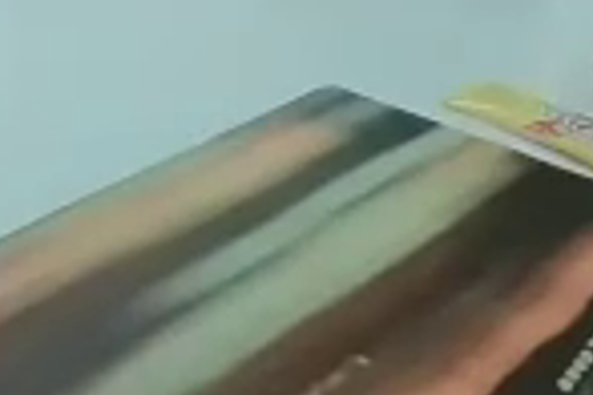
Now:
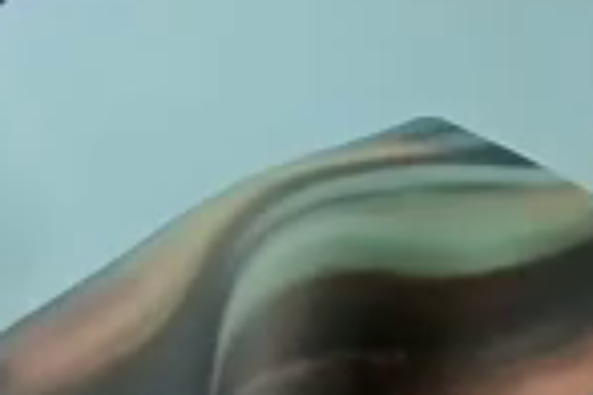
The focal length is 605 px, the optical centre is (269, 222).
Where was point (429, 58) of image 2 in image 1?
[292, 36]
